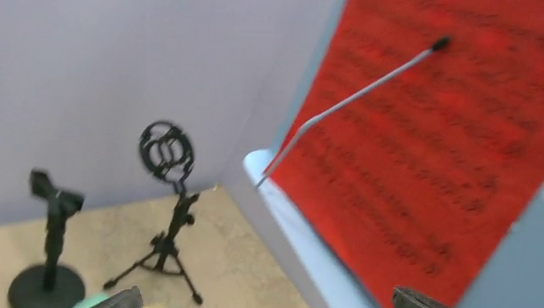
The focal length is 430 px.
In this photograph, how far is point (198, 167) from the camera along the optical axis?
0.977 m

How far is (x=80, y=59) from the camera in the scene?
0.660m

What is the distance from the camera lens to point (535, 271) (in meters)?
0.220

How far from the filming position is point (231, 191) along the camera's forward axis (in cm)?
103.3

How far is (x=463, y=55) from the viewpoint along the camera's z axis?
264mm

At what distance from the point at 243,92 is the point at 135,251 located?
1.256 ft

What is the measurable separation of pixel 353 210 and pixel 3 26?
52.3 centimetres

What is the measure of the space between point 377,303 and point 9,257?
2.106 ft

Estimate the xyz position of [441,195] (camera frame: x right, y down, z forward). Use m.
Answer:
(0.104, 0.026, 0.265)

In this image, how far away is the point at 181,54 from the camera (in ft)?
2.494

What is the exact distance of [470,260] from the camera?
245 millimetres

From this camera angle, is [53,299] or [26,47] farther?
[53,299]

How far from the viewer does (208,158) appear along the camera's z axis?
982mm

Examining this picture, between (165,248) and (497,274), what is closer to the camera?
(497,274)

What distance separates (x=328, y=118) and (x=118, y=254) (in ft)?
1.902

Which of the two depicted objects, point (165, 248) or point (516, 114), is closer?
point (516, 114)

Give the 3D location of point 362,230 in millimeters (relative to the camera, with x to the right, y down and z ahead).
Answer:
(66, 56, 313)

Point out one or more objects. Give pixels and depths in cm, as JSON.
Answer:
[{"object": "red page", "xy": [480, 96], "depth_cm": 25.2}]
